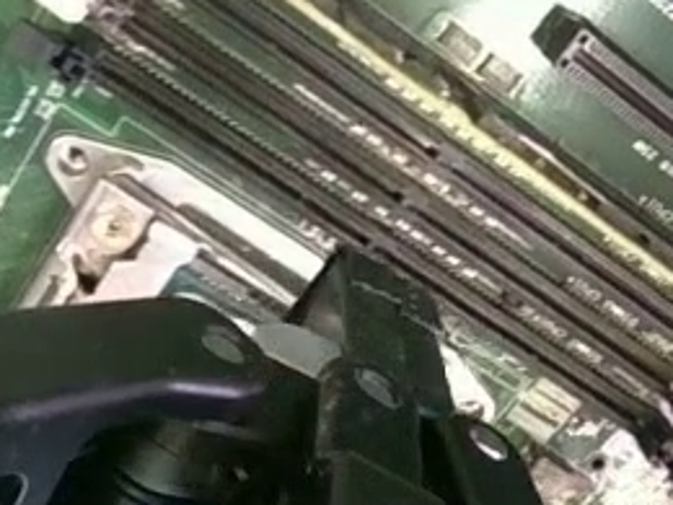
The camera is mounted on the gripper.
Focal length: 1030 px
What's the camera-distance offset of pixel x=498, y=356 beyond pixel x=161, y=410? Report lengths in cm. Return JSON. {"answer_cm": 10.8}
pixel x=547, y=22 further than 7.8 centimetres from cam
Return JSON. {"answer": true}
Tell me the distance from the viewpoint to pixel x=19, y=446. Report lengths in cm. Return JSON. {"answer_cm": 8.9}
